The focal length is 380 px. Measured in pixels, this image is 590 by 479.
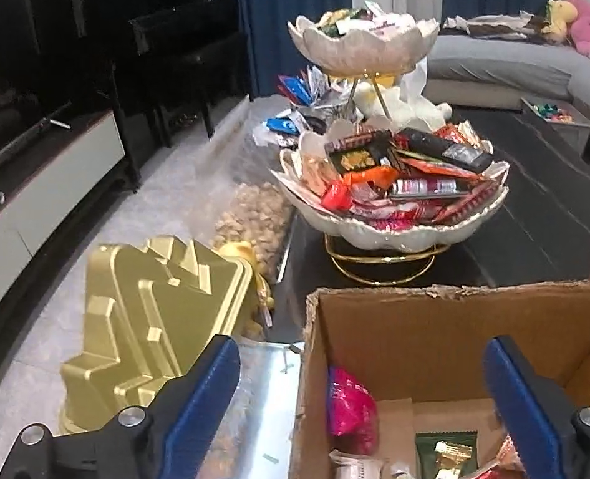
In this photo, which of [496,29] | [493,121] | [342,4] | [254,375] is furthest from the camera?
[342,4]

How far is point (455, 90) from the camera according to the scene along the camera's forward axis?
1.572m

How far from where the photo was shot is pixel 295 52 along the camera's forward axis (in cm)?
227.5

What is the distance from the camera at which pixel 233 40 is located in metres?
2.058

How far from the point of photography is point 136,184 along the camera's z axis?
5.293 feet

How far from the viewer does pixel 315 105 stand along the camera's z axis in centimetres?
76.1

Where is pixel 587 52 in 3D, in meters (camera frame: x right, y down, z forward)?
(1.549, -1.053, 1.459)

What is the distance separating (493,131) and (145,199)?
1.361 metres

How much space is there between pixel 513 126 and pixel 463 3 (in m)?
1.774

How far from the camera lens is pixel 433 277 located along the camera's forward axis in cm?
44.0

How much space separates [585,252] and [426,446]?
1.225ft

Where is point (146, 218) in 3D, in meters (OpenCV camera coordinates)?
(-0.592, -0.080, 1.437)

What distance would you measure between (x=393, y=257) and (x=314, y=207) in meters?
0.096

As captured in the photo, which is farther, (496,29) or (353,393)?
(496,29)

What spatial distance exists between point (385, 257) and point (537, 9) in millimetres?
2522

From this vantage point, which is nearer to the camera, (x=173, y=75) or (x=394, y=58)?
(x=394, y=58)

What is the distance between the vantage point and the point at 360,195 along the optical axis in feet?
1.371

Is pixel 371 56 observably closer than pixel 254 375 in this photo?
No

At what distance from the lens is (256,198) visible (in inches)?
22.79

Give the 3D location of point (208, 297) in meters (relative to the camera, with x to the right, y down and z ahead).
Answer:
(-0.068, 0.045, 0.293)

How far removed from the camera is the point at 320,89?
0.792 meters

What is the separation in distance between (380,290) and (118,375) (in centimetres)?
17.7

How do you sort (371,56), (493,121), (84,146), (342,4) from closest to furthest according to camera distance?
1. (371,56)
2. (493,121)
3. (84,146)
4. (342,4)
